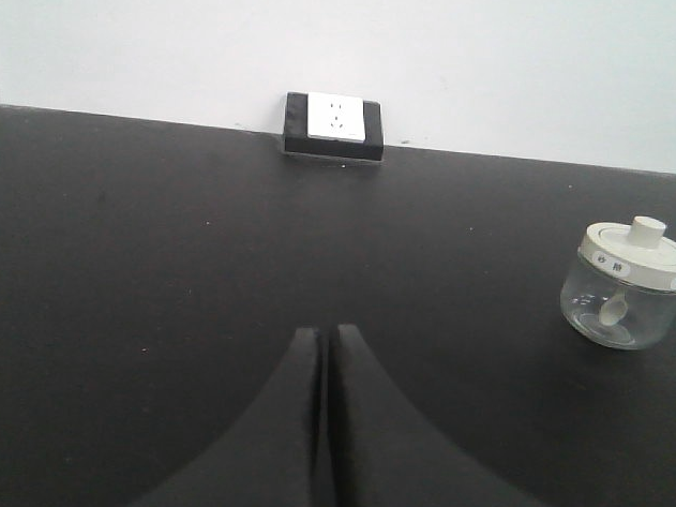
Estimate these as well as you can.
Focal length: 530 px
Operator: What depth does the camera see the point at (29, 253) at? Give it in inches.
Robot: It's about 16 in away.
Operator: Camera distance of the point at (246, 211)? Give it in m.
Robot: 0.56 m from the camera.
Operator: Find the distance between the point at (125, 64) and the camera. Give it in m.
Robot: Approximately 0.77 m.
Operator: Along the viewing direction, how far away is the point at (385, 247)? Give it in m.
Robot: 0.54 m from the camera.
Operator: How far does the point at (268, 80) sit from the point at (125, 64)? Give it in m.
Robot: 0.21 m
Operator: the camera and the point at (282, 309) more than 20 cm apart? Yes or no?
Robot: yes
